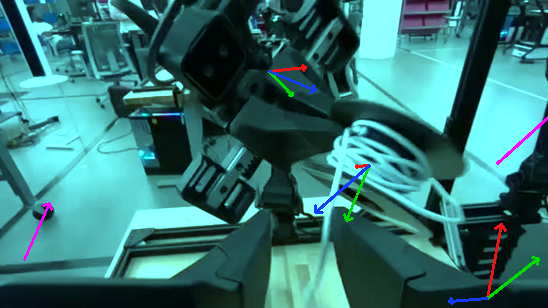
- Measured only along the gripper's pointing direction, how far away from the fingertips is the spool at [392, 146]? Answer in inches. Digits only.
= 1.1
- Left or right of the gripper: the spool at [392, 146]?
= right
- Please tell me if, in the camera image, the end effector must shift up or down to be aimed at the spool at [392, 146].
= up
